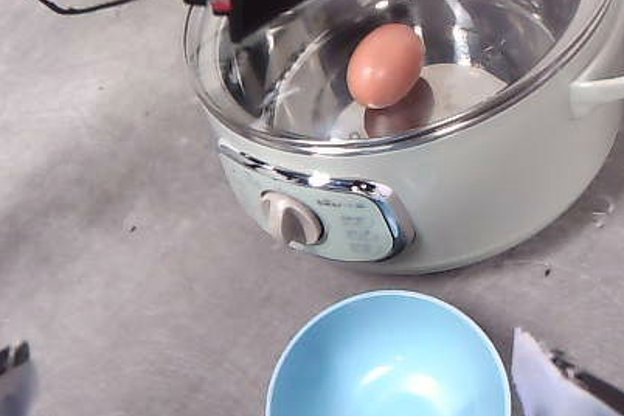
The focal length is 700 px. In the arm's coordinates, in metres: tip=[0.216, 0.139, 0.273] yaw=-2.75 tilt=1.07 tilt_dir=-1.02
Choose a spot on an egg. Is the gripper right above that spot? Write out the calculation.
Egg: at (385, 64)
Where the gripper would land: below the picture
Offset right in the picture ~ 0.019 m
Offset up in the picture ~ 0.280 m
Picture right, in the arm's axes = (cos(yaw), sin(yaw)) = (cos(-2.75), sin(-2.75)) = (-0.924, -0.382)
Picture up, in the arm's axes = (-sin(yaw), cos(yaw)) = (0.382, -0.924)
Move = offset right * picture right + offset up * picture up = 0.019 * (-0.924, -0.382) + 0.280 * (0.382, -0.924) = (0.089, -0.266) m
New position = tip + move = (0.216, 0.139) + (0.089, -0.266) = (0.305, -0.127) m
Distance to move = sqrt(0.089**2 + (-0.266)**2) = 0.280 m
Lined up (within 0.02 m)? 0.280 >= 0.02, so no
